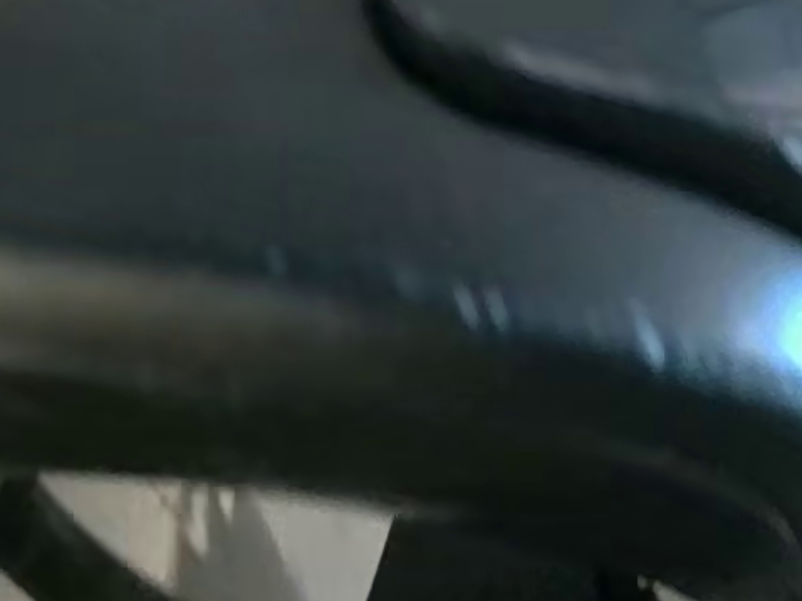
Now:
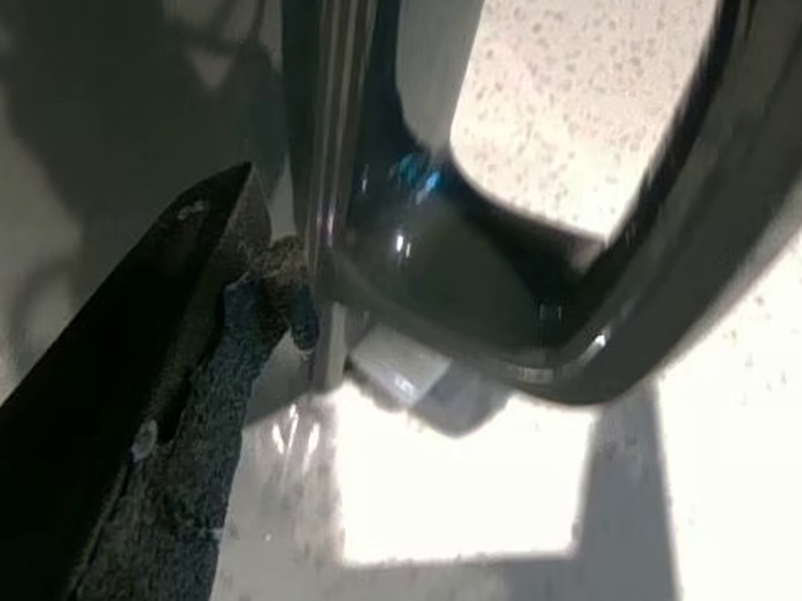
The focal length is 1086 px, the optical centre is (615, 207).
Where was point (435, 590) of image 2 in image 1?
out of view
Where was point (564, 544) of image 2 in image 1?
out of view
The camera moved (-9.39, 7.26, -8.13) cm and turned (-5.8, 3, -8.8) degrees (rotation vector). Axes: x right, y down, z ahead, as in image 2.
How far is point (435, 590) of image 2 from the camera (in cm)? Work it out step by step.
In image 1: out of view, so can't triangulate
Depth by eye ≈ 21.6 cm
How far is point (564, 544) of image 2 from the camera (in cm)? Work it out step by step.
In image 1: out of view, so can't triangulate
Depth by eye ≈ 22.8 cm
